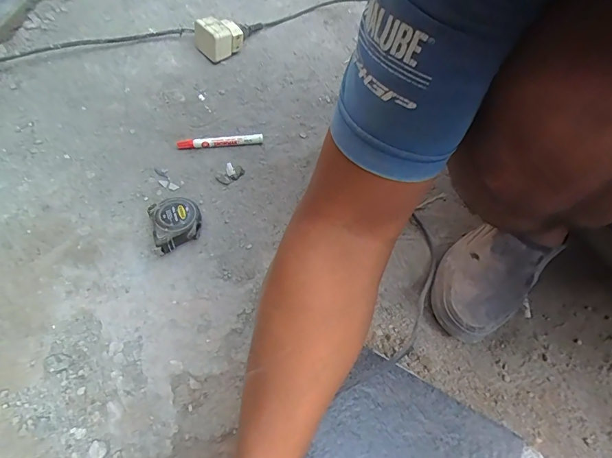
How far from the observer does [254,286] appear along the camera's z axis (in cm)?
54.5

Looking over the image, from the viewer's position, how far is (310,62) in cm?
78.4

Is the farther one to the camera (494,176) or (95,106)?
(95,106)

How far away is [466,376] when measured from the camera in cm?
52.0

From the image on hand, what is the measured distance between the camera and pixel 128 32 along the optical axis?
74.0cm

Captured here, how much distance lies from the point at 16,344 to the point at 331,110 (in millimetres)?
625

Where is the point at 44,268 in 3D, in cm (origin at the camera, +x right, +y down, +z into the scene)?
(-37.2, 5.6, 51.8)

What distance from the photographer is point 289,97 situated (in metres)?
0.740

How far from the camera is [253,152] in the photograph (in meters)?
0.668

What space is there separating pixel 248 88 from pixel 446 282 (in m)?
0.498

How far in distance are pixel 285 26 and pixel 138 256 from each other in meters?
0.570

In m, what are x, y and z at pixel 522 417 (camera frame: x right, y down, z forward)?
(0.263, 0.231, 0.496)

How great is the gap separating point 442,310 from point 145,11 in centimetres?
80.2

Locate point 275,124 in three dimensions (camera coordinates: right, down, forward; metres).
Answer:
(-0.058, -0.193, 0.707)

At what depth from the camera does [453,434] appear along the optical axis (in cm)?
40.2

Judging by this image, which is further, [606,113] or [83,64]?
[83,64]

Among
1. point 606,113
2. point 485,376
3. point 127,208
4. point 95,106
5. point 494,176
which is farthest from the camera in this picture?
point 95,106

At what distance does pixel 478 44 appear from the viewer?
0.667 ft

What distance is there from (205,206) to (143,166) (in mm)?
134

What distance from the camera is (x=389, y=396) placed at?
1.366 ft

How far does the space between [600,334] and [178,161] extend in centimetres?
67.4

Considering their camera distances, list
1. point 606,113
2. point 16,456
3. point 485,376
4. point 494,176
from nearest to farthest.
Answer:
1. point 606,113
2. point 494,176
3. point 16,456
4. point 485,376

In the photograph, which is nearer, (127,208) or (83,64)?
(127,208)
